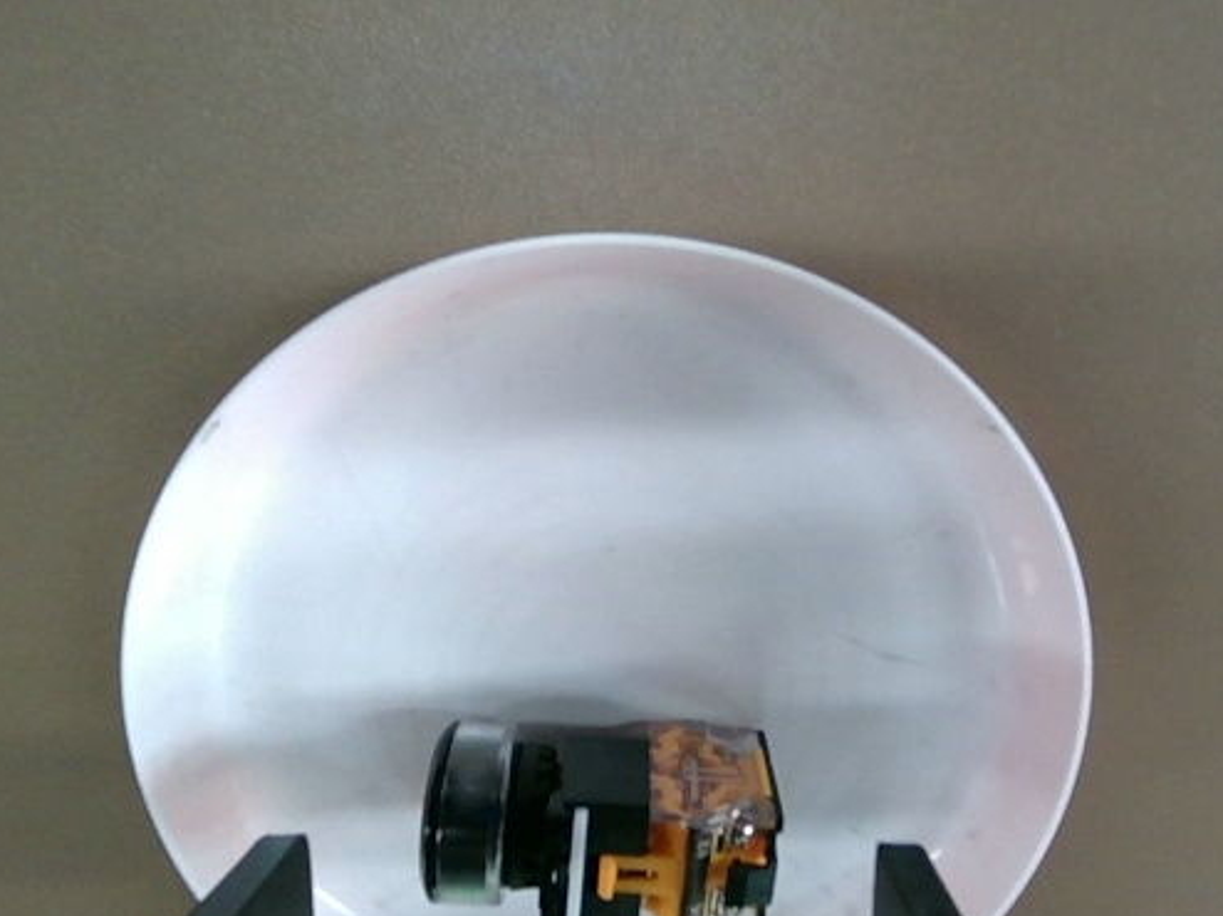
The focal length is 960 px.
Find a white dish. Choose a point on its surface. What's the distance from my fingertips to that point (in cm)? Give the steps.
Where the fingertips would meet: at (601, 866), depth ≈ 16.4 cm
White dish: at (563, 476), depth ≈ 18.6 cm
Ahead = object depth − fingertip depth = 18.6 − 16.4 = 2.2 cm
Right of the fingertips ≈ -0.9 cm
Down from the fingertips ≈ -6.8 cm
Total distance = √(ahead² + right² + down²) = √(2.2² + (-0.9)² + (-6.8)²) = 7.2 cm
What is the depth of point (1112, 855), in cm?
22.1
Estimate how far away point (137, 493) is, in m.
0.188
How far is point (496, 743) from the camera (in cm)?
18.6
